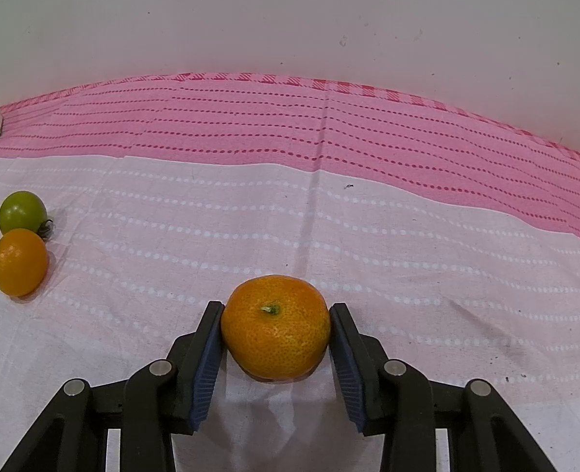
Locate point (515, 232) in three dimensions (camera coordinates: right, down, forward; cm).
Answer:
(15.6, -0.2, 16.5)

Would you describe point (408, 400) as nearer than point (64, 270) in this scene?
Yes

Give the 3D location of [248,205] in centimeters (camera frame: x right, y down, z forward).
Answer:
(-2.3, -1.7, 16.8)

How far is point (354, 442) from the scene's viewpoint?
0.307 ft

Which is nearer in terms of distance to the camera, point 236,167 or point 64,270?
point 64,270

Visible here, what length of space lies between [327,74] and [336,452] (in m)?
0.311

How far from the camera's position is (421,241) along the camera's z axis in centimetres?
15.6

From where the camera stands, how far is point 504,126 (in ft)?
0.846

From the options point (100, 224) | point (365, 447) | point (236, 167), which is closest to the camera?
point (365, 447)

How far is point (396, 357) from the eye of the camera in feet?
0.380

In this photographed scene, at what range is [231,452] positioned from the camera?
0.089 m

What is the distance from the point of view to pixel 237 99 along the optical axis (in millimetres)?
248

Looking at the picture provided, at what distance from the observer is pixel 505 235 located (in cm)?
16.3

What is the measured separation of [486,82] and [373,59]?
0.430 feet

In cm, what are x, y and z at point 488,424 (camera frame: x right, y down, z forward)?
(4.9, 4.6, 5.1)

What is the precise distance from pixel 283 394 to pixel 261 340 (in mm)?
31

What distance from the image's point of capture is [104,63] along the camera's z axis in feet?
0.910

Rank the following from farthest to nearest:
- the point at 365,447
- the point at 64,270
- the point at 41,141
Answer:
the point at 41,141 → the point at 64,270 → the point at 365,447

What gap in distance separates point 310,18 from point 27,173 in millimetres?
302

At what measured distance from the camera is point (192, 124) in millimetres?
223

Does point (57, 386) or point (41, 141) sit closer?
point (57, 386)

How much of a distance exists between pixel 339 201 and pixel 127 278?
0.124 m

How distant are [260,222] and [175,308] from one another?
2.49 inches
